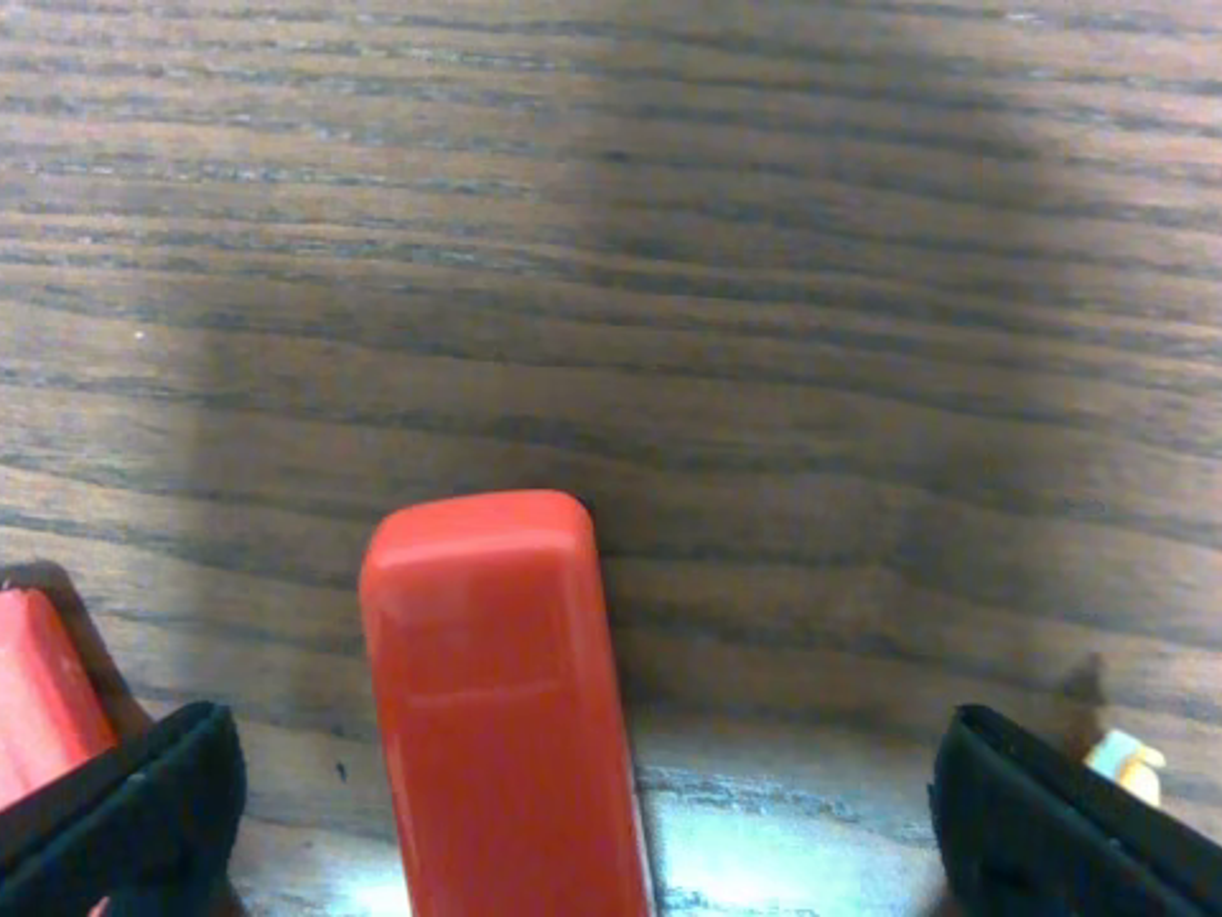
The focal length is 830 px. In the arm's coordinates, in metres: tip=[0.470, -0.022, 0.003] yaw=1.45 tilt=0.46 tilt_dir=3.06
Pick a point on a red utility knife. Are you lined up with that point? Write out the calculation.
Red utility knife: at (482, 587)
Where the gripper would land: (574, 753)
Error right in the picture ≈ -0.007 m
Error up in the picture ≈ 0.023 m
Picture right, in the arm's axes = (cos(yaw), sin(yaw)) = (cos(1.45), sin(1.45)) = (0.121, 0.993)
Picture up, in the arm's axes = (-sin(yaw), cos(yaw)) = (-0.993, 0.121)
Move = error right * picture right + error up * picture up = -0.007 * (0.121, 0.993) + 0.023 * (-0.993, 0.121) = (-0.024, -0.004) m
New position = tip + move = (0.470, -0.022) + (-0.024, -0.004) = (0.446, -0.026) m
Length of the move = sqrt((-0.024)^2 + (-0.004)^2) = 0.024 m
Lined up (within 0.02 m)? 0.024 >= 0.02, so no
